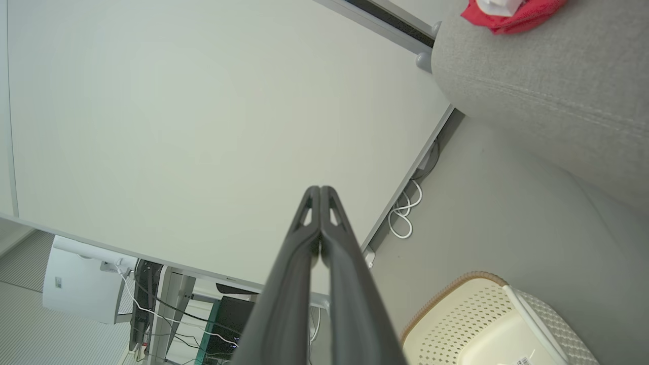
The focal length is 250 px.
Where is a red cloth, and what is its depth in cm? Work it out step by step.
Location: (517, 23)
Endpoints: (463, 17), (549, 17)
Span in the image = 549 - 463 = 86 px
Actual span: about 7.6 cm
Depth = focal length * actual span / span in the image = 250 * 7.6 / 86 = 22.1 cm
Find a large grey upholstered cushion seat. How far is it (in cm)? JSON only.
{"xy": [550, 82], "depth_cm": 19.0}
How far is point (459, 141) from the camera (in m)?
0.760
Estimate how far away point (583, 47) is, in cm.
16.4
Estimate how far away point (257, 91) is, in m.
0.673
